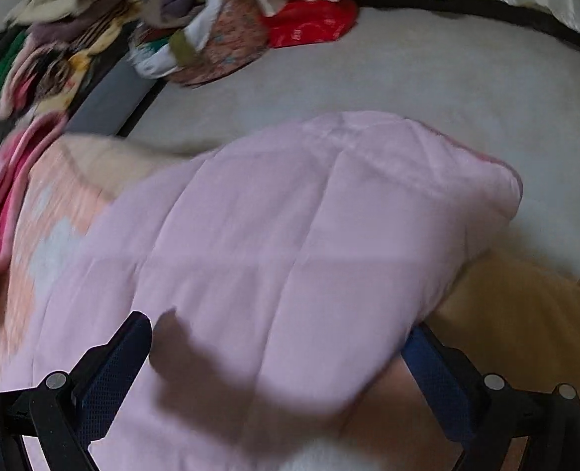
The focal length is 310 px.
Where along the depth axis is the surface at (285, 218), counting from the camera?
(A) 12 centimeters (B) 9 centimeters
A
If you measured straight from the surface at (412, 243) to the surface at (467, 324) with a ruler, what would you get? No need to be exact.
4 centimeters
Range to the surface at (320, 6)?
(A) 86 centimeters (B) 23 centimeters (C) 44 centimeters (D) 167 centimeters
A
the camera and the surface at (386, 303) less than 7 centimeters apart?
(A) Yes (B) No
B
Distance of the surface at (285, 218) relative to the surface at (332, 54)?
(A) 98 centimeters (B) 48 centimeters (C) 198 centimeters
A
